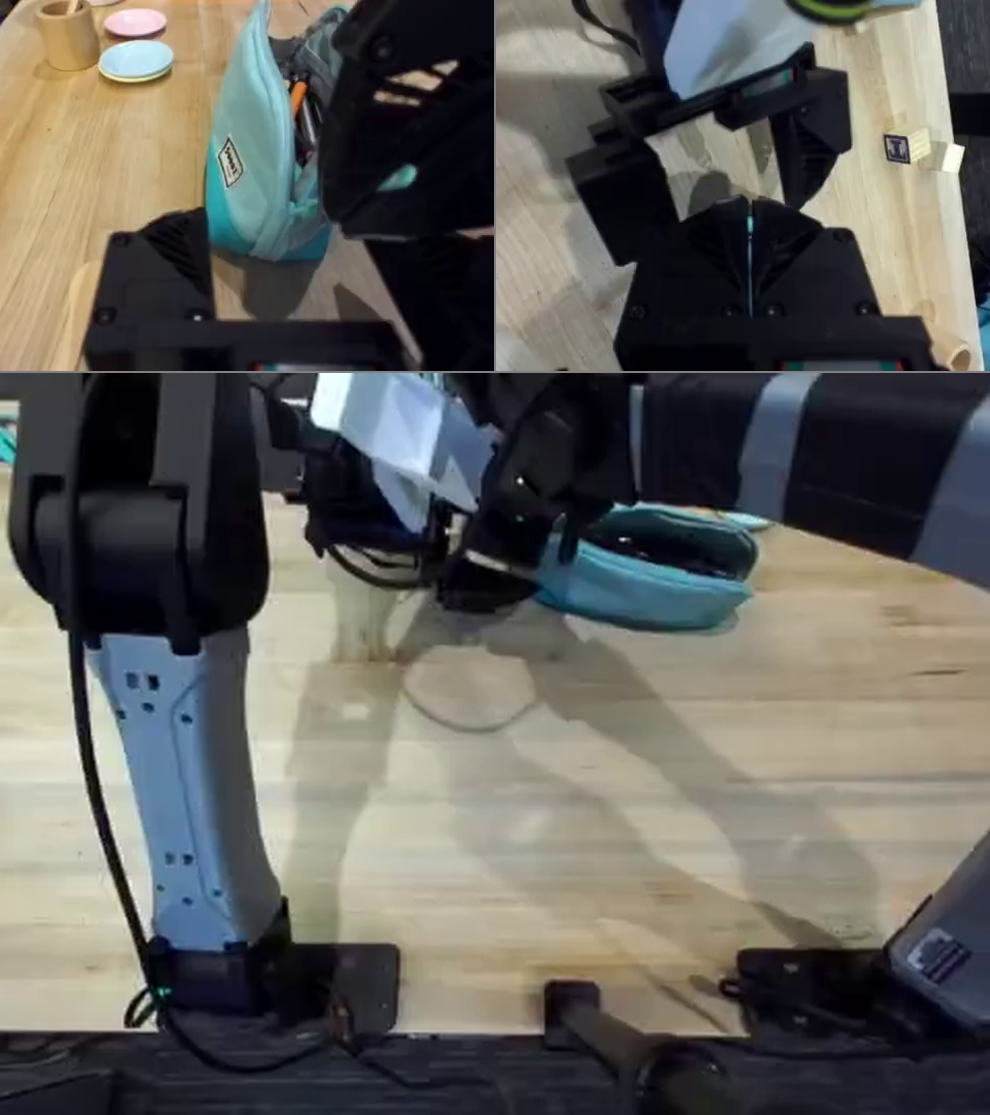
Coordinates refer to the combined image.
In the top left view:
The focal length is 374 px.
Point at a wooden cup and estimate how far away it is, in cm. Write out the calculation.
Location: (69, 33)
Edge pixels: (43, 40), (93, 29)
Apparent size = sqrt((93 - 43)^2 + (40 - 29)^2) = 51 px
True size: about 5.3 cm
Distance = focal length * true size / apparent size = 374 * 5.3 / 51 = 38.9 cm
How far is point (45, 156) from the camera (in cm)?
31.2
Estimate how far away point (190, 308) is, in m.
0.098
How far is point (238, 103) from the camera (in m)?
0.203
